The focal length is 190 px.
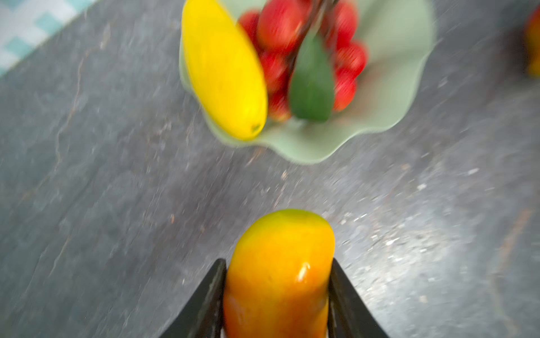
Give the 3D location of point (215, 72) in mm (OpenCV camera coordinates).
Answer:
(-40, -62, 135)

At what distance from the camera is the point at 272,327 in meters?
0.070

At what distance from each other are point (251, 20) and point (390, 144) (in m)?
0.184

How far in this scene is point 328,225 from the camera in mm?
89

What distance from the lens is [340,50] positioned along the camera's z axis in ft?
0.602

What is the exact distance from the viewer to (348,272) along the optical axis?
0.639ft

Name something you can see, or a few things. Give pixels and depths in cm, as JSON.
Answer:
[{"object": "held mango", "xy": [280, 272], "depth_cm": 7.2}, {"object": "yellow fruit", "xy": [225, 67], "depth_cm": 13.3}]

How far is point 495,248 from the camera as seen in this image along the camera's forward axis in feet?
0.603

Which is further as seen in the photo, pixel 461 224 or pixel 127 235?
pixel 127 235

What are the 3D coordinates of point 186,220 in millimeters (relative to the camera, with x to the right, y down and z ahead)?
(-99, 62, 221)

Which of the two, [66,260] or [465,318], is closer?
[465,318]

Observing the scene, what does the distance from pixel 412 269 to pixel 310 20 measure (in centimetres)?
23.3

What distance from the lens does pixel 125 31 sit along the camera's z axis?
26.9cm

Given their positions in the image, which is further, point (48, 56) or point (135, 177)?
point (48, 56)

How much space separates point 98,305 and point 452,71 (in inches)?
18.76

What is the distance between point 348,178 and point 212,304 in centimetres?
17.6

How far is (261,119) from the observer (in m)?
0.146

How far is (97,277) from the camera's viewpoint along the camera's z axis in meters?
0.223
